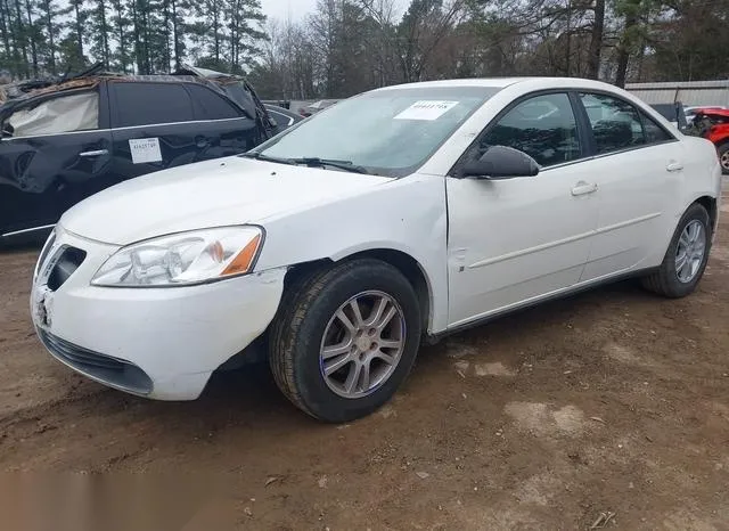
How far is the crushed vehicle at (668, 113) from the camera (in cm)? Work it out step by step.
Endpoints: (650, 104), (683, 131)
True span ≈ 41.6 cm
Span in pixels = √((683 − 650)² + (131 − 104)²) = 43 px
Focal length ≈ 630 px
Distance = focal length × true span ÷ span in pixels = 630 × 41.6 ÷ 43 = 609.5 cm
